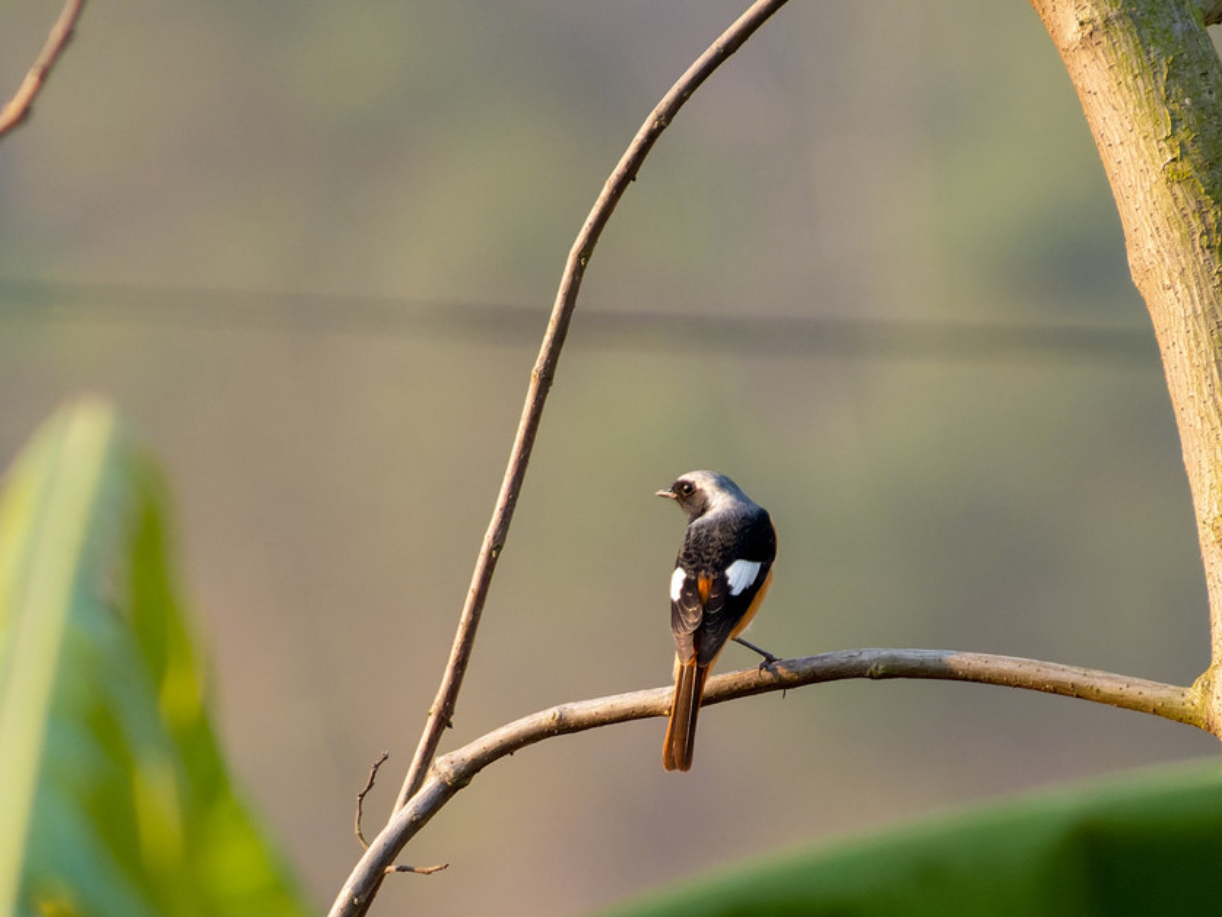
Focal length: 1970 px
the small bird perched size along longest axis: 14.0 centimeters
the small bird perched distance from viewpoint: 92.0 centimeters
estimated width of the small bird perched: 4.3 centimeters
